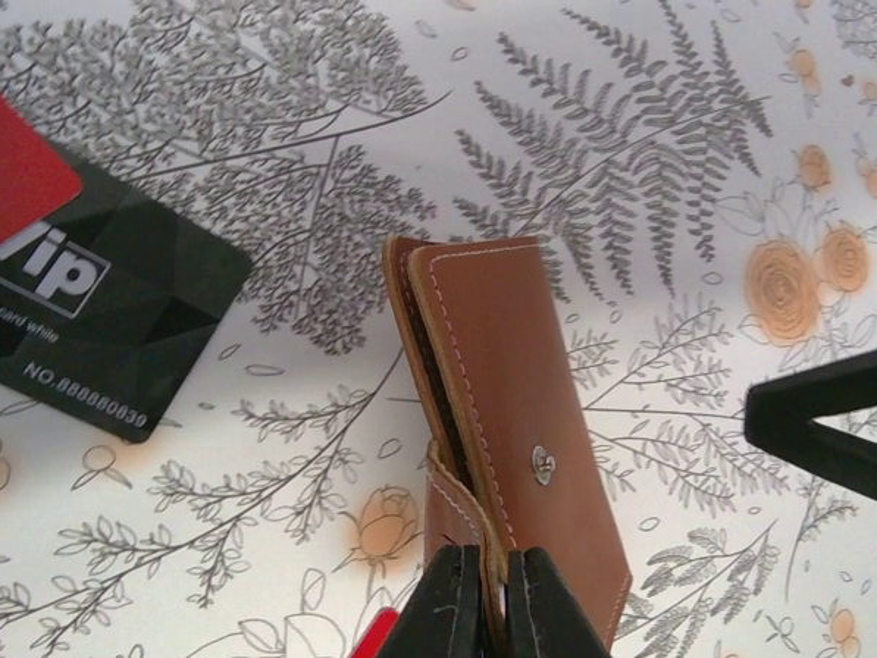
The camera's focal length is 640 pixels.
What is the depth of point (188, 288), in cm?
15.6
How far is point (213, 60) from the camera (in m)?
0.164
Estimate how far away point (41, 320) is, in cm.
14.3
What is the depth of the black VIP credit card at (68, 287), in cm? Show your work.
Actual size ≈ 5.3 cm
Opposite edges: (10, 387), (129, 186)
Size in the image = sqrt((129 - 10)^2 + (387 - 186)^2) = 234 px
Depth = focal length * actual size / size in the image = 640 * 5.3 / 234 = 14.5 cm
